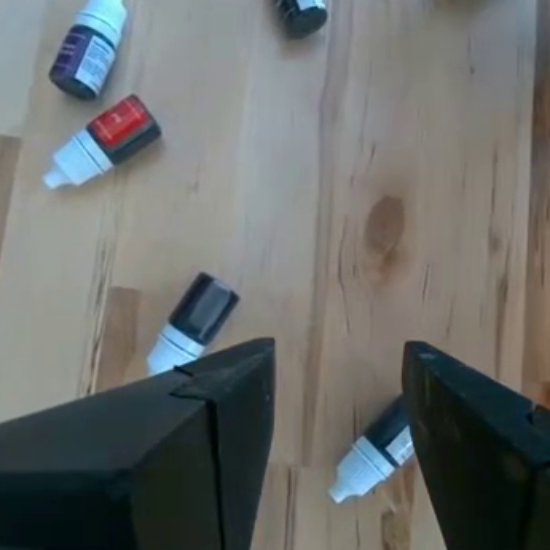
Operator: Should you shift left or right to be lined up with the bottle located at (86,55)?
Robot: left
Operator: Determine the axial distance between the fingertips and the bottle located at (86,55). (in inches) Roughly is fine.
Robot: approx. 5 in
